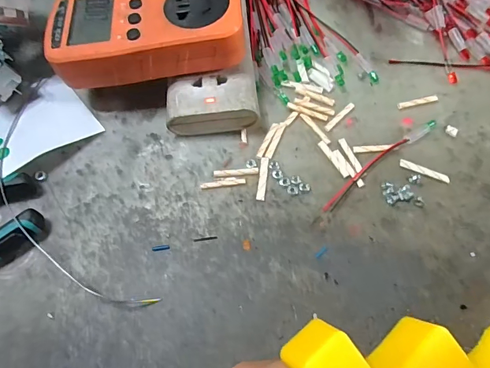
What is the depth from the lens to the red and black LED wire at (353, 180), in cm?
25.9
